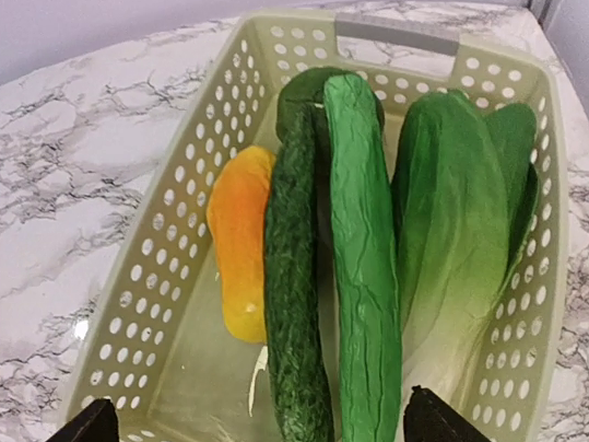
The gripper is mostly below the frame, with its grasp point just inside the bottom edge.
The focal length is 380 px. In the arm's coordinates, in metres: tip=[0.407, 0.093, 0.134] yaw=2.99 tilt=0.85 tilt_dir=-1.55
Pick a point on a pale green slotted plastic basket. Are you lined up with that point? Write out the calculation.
Pale green slotted plastic basket: pixel (396, 34)
Where the gripper would land if lowered straight down: (284, 404)
Error right in the picture ≈ 0.080 m
Error up in the picture ≈ 0.201 m
Picture right, in the arm's axes = (cos(yaw), sin(yaw)) = (cos(2.99), sin(2.99)) = (-0.989, 0.151)
Picture up, in the arm's axes = (-sin(yaw), cos(yaw)) = (-0.151, -0.989)
Move = error right · picture right + error up · picture up = 0.080 · (-0.989, 0.151) + 0.201 · (-0.151, -0.989) = (-0.109, -0.187) m
New position = tip + move = (0.407, 0.093) + (-0.109, -0.187) = (0.298, -0.094) m
Distance to move = √((-0.109)² + (-0.187)²) = 0.216 m
Lined up (within 0.02 m)? 0.216 ≥ 0.02, so no
